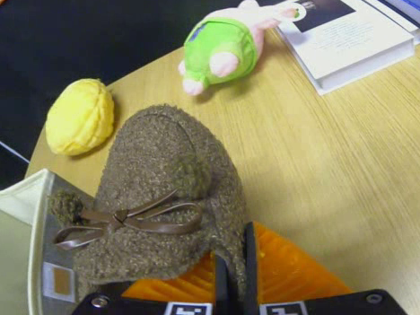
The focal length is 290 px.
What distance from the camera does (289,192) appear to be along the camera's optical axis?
32.7 cm

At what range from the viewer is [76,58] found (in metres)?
0.73

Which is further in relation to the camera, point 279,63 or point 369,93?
point 279,63

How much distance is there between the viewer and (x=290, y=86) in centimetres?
41.9

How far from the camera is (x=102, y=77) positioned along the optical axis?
0.79 meters

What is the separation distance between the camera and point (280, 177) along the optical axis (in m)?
0.34

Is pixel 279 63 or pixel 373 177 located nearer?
pixel 373 177

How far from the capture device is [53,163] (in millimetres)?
620

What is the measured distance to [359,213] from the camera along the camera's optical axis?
272mm

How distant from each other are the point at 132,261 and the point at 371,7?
1.727 ft

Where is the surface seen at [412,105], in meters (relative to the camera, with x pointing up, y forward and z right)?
(0.063, 0.298, 0.250)

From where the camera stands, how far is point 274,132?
386mm

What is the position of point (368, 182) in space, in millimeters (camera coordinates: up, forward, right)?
(-38, 283, 167)

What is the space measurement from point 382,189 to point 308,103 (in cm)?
17.8

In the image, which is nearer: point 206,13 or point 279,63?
point 279,63

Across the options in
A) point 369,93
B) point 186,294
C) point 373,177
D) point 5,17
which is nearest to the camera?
point 186,294

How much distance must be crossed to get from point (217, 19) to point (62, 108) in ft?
1.13

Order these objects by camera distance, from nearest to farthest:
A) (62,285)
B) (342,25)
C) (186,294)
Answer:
(186,294), (62,285), (342,25)

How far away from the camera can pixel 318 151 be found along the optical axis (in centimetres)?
33.7

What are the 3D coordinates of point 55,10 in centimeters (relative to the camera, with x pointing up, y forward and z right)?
(40.7, 59.4, -41.8)

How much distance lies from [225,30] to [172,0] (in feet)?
1.11

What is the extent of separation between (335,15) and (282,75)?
0.524 feet

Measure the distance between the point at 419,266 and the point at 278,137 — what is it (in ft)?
0.83
